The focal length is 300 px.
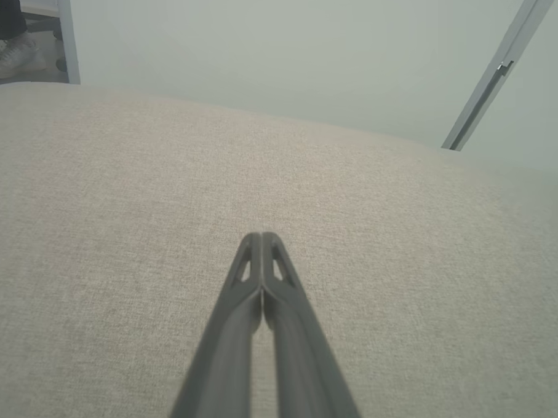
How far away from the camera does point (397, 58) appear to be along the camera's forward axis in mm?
666

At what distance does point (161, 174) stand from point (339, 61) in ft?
1.790

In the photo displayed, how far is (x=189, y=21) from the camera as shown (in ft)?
1.906

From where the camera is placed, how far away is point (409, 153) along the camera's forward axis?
42.3 cm

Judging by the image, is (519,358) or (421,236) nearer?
(519,358)

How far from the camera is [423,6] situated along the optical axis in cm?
60.3

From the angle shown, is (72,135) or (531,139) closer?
(72,135)

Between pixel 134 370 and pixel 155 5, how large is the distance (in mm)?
646

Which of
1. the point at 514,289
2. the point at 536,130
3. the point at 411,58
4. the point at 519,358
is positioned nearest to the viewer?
the point at 519,358

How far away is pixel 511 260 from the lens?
278 millimetres

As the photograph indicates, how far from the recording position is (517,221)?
337mm

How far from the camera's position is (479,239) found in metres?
0.291

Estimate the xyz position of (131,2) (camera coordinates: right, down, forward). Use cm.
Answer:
(-28.2, -39.6, 54.7)

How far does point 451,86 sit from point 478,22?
137 mm

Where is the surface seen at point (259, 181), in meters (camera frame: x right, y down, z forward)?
(-0.019, -0.026, 0.285)

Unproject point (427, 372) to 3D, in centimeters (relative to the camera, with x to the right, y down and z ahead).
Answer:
(8.9, 9.8, 18.9)

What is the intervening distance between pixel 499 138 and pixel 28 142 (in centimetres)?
98.1

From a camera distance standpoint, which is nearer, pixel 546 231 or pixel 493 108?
pixel 546 231

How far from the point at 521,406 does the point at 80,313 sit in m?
0.267

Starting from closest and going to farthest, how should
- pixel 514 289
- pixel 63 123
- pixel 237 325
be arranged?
pixel 237 325, pixel 514 289, pixel 63 123

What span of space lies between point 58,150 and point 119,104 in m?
0.130

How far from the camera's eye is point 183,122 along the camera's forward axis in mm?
357

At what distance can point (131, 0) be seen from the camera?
0.546 m
